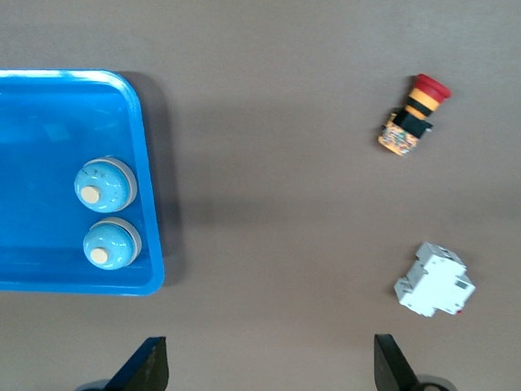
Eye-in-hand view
What's the grasp width for the white breaker? Close to 7.1 cm.
distance from the white breaker at <435, 284> to the glossy blue plastic tray at <66, 118>? About 46.0 cm, straight-line.
Estimate depth: the white breaker. The depth is 40.4 cm.
